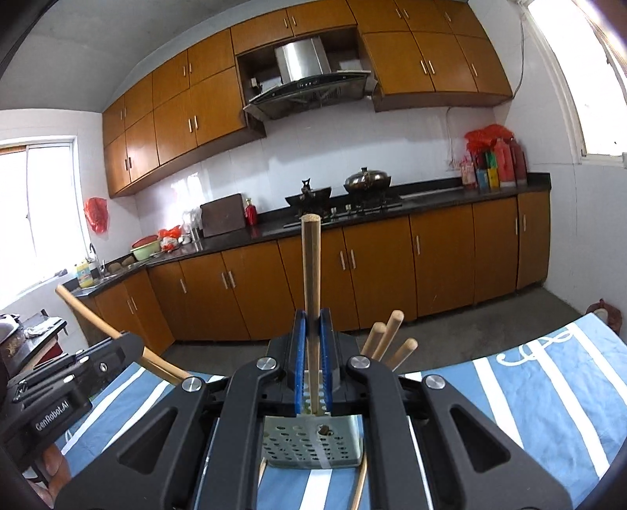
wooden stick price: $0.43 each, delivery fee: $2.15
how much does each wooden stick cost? each wooden stick costs $0.43.
What's the depth of the surface at x=208, y=414 in this frame? In metres, please. Return JSON. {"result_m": 0.06}
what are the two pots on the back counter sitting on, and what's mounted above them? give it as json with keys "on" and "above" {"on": "stove", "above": "range hood"}
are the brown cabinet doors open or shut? shut
Relative to the camera, is the surface at x=255, y=349 nearer than the surface at x=159, y=198? Return JSON. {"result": true}
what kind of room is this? a kitchen
